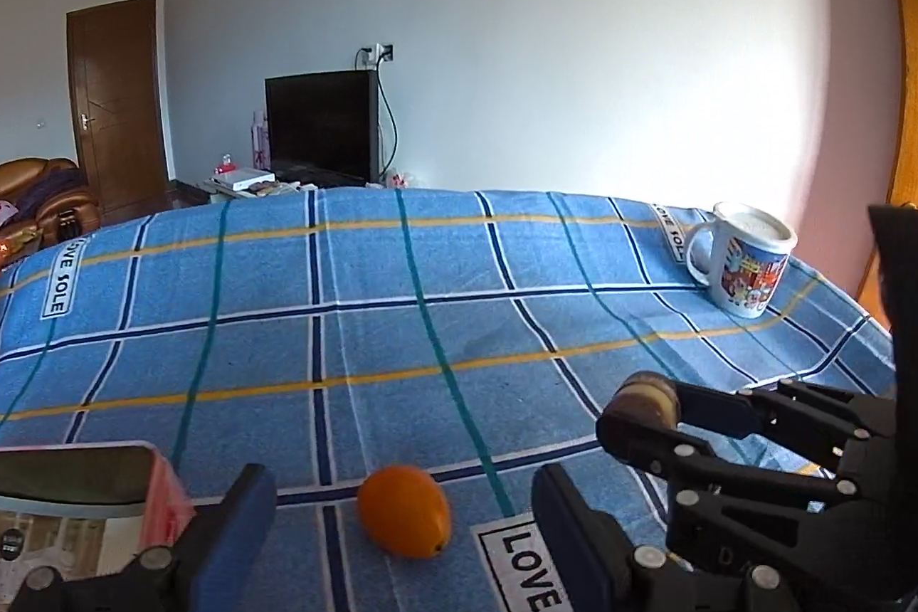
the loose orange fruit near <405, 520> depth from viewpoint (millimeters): 155
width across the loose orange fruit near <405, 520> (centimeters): 3.6
